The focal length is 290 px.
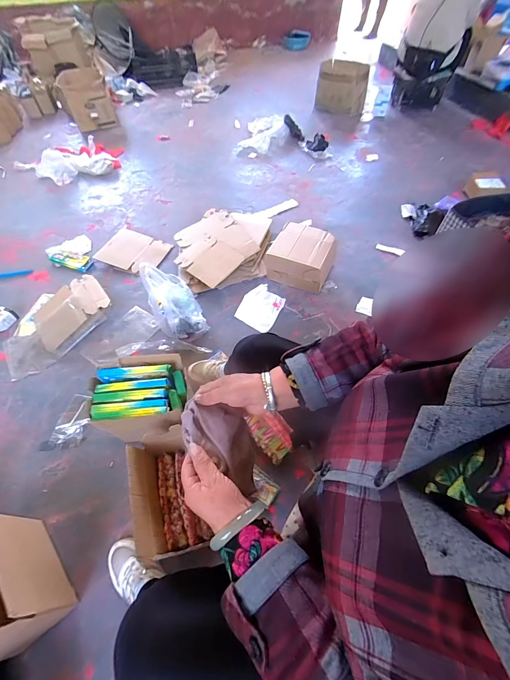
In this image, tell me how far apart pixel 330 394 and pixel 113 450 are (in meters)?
0.732

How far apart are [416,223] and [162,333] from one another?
4.367 feet

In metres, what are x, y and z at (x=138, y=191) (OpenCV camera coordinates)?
(-0.717, -0.914, 1.785)

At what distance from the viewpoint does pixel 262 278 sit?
49.86 inches

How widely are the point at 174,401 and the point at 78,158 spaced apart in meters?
2.064

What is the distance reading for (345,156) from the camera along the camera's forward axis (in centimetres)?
191.4

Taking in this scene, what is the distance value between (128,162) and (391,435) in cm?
247.7

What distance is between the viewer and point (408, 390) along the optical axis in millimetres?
254

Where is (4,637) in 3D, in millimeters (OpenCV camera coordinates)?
(-434, 514, 500)

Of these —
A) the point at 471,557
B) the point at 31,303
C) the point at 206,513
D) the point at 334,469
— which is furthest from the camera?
the point at 31,303

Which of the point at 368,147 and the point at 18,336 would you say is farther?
the point at 368,147

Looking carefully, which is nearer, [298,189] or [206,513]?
[206,513]

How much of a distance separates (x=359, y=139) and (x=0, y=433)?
2.583 meters

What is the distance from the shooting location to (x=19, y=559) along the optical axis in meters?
0.594

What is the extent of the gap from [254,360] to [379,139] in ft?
7.308

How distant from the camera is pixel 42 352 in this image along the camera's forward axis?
1.093 meters

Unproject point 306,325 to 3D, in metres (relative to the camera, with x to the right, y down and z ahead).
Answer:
(0.201, -0.058, 1.126)

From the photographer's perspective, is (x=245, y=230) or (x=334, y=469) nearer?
(x=334, y=469)

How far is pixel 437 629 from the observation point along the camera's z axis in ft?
0.544

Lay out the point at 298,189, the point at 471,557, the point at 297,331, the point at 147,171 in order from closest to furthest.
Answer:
the point at 471,557 → the point at 297,331 → the point at 298,189 → the point at 147,171

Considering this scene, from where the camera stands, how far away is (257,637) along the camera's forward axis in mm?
278

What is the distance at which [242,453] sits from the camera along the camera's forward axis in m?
0.419

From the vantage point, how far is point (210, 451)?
0.397 metres
